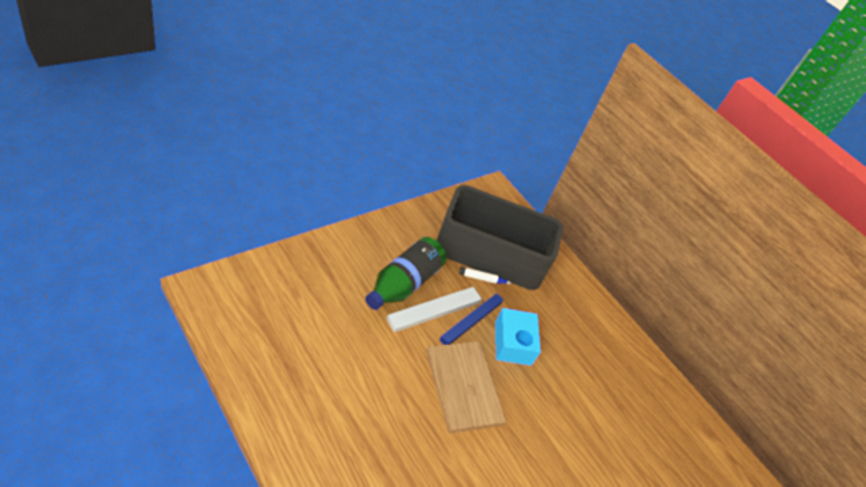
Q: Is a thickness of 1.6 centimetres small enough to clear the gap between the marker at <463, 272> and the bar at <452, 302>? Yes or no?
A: Yes.
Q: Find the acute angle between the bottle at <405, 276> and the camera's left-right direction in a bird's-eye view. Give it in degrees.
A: About 52°.
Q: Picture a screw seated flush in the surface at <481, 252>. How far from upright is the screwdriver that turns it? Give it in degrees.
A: About 90°.
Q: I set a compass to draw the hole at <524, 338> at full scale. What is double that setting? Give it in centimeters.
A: About 3.2 centimetres.
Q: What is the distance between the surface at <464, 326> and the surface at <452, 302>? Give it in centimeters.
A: About 5.3 centimetres.
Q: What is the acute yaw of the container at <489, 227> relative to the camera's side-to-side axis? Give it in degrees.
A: About 16°.
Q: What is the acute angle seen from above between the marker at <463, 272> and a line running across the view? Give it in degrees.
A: About 8°.
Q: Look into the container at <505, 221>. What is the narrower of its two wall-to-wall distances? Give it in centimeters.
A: About 9.4 centimetres.
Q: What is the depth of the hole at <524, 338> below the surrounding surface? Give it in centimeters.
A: About 2.9 centimetres.
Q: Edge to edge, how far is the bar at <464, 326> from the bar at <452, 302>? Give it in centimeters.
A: About 0.8 centimetres.
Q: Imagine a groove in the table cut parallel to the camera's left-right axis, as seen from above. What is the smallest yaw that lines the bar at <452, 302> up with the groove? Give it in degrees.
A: About 30°.
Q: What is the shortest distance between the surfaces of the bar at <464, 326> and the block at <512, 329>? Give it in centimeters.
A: About 1.9 centimetres.
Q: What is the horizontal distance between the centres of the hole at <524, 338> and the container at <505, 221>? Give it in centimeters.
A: About 22.1 centimetres.
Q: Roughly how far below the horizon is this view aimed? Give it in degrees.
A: About 47°.
